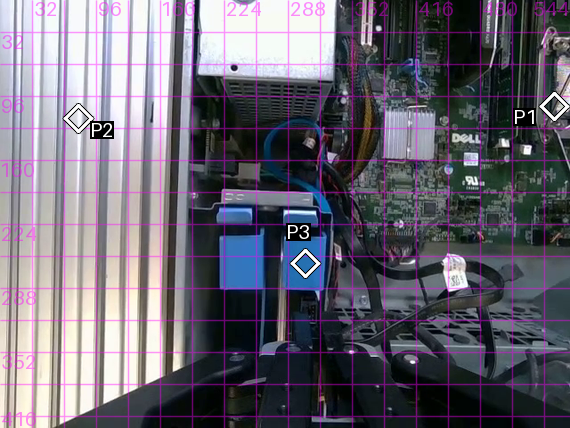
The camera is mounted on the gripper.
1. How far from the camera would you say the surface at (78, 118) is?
Roughly 319 mm
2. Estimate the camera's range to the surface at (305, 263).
Roughly 171 mm
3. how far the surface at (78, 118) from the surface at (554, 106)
Roughly 425 mm
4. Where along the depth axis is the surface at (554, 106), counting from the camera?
Roughly 305 mm
